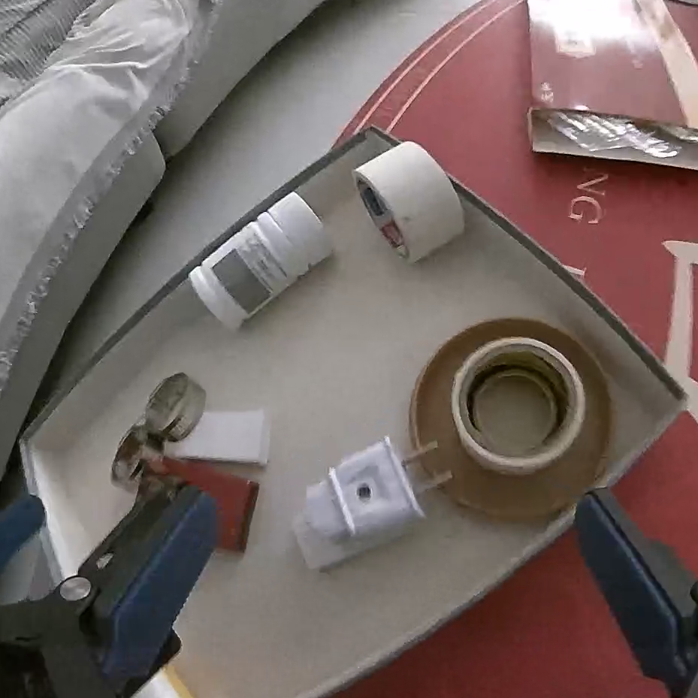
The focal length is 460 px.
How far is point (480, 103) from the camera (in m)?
0.271
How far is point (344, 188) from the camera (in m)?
0.239
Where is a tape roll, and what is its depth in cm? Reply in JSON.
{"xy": [409, 199], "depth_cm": 18.7}
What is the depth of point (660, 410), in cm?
15.9
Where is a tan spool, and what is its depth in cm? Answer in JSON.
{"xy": [542, 494], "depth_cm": 16.6}
